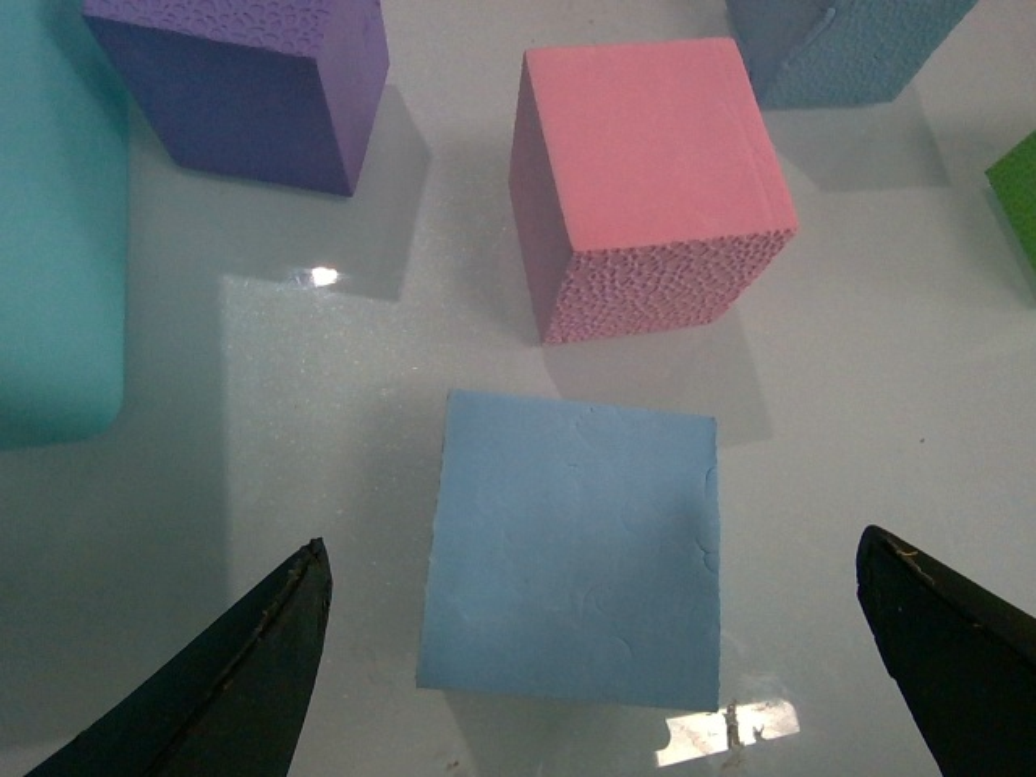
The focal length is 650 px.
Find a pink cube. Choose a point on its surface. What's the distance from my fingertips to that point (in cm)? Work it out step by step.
Where the fingertips would meet: pixel (574, 534), depth ~ 10.2 cm
Pink cube: pixel (648, 180), depth ~ 15.6 cm
Ahead = object depth - fingertip depth = 15.6 - 10.2 = 5.4 cm
Right of the fingertips ~ 2.3 cm
Down from the fingertips ~ -7.4 cm
Distance = sqrt(ahead**2 + right**2 + down**2) = sqrt(5.4**2 + 2.3**2 + (-7.4)**2) = 9.4 cm
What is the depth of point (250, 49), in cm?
15.6
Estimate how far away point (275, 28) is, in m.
0.16
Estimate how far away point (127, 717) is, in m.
0.07
